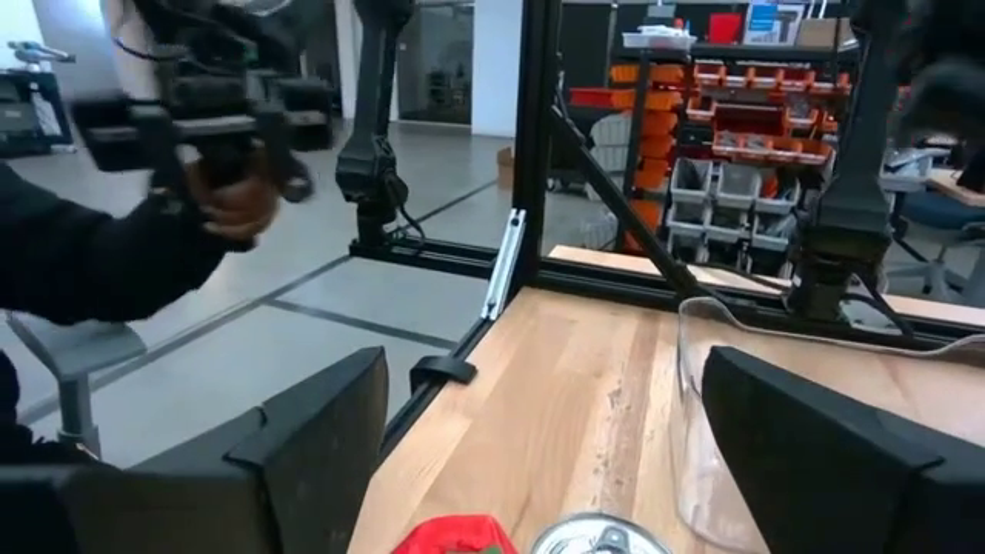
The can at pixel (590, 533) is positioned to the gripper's right.
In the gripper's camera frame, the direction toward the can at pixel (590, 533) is down.
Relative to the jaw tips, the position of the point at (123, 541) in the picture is lower.
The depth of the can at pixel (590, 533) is 29.1 cm.
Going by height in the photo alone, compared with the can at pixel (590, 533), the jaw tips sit higher.
